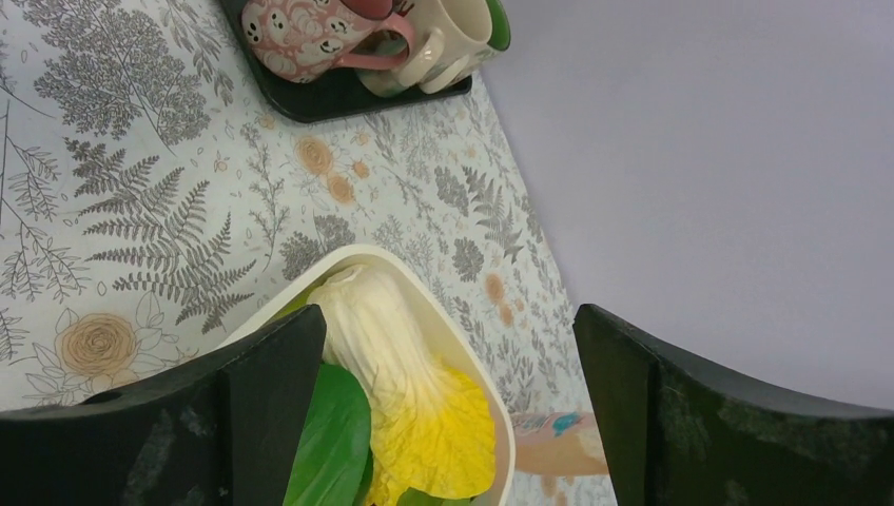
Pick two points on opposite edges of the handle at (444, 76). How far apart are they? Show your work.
True size ≈ 5.9 cm
Edges: (423, 91), (467, 62)
Apparent size = √((467 − 423)² + (91 − 62)²) = 53 px
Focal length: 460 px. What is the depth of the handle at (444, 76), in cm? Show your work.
Depth = focal length × true size ÷ apparent size = 460 × 5.9 ÷ 53 = 51.2 cm
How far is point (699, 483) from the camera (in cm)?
7.6
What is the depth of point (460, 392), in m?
0.385
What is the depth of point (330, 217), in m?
0.439
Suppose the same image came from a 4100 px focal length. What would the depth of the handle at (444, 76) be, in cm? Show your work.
Depth = focal length × true size ÷ apparent size = 4100 × 5.9 ÷ 53 = 456.4 cm
